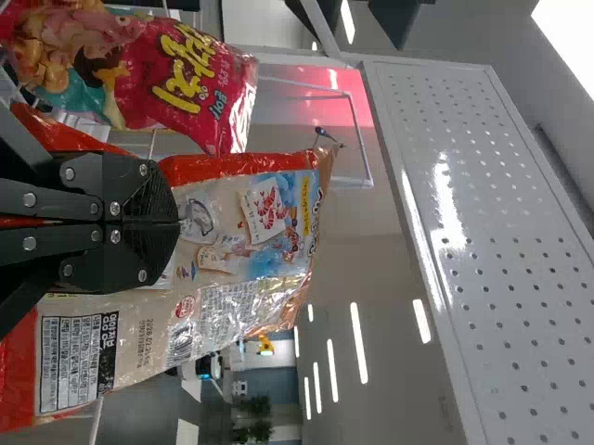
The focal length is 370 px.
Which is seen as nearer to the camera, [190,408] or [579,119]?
[579,119]

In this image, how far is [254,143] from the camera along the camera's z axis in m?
1.761

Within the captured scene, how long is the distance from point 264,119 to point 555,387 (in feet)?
5.709

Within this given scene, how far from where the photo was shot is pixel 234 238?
222 millimetres

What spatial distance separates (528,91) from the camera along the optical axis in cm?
209.1

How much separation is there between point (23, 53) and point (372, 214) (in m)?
1.405

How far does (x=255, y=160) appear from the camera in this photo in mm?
230

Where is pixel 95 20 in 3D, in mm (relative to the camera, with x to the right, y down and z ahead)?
(-172, -167, 302)

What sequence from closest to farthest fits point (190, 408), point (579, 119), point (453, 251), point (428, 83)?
point (453, 251) < point (428, 83) < point (579, 119) < point (190, 408)

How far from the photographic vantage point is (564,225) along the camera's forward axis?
14.48 inches

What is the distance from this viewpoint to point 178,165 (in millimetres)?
200

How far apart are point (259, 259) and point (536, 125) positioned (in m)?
2.307

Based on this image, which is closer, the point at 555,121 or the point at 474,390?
the point at 474,390

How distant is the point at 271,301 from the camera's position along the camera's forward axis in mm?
256

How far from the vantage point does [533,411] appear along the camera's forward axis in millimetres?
266

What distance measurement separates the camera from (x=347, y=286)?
1.910m

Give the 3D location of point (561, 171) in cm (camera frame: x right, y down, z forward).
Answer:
(133.9, -25.4, 186.0)

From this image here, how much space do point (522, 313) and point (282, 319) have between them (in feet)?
0.675

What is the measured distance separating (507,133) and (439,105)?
8.6cm

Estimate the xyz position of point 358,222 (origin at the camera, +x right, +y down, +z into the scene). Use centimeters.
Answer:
(24.4, 0.7, 155.5)

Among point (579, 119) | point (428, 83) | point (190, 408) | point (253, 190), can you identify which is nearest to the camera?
point (253, 190)

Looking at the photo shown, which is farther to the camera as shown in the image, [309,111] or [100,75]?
[309,111]

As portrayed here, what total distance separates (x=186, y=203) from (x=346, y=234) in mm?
1344
